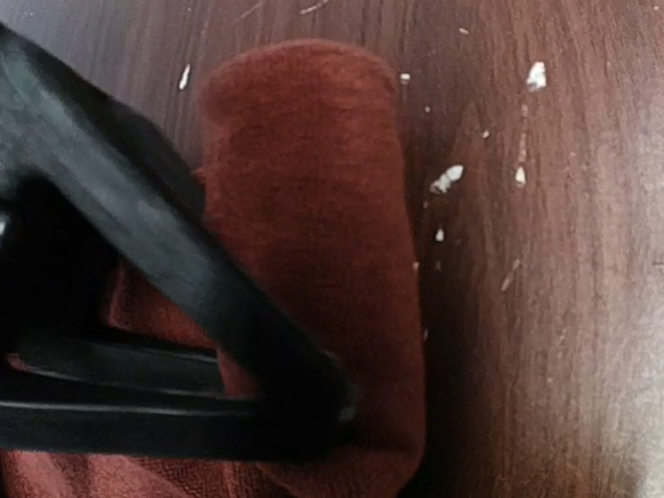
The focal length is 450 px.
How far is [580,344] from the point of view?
0.082 m

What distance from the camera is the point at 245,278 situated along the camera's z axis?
0.065 meters

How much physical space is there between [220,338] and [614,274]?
0.077m

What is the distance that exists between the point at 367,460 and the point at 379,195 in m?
0.052

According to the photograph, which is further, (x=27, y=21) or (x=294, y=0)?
(x=27, y=21)

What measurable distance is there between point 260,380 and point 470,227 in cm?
5.7

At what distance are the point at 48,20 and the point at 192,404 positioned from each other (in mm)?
294

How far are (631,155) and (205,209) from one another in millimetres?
91

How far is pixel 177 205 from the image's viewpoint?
6.2 centimetres

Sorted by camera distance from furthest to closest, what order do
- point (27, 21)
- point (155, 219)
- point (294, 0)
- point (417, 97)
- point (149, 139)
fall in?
point (27, 21) > point (294, 0) > point (417, 97) > point (149, 139) > point (155, 219)

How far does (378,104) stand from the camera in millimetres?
91

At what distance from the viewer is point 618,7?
0.271 feet

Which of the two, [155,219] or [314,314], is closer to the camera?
[155,219]

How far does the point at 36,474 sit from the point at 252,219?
156 mm

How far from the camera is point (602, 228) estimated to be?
82mm

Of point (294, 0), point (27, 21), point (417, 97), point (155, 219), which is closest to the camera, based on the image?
point (155, 219)

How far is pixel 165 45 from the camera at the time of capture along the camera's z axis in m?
0.157

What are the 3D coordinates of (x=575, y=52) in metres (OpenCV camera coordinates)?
(0.056, -0.047, 0.088)

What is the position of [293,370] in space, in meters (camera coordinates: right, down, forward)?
(-0.006, 0.019, 0.068)

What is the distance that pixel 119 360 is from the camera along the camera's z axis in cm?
8.5

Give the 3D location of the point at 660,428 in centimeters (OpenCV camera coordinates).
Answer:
(6.9, 3.7, 7.1)

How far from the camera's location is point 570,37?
3.47 inches

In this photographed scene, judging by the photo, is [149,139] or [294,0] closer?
[149,139]
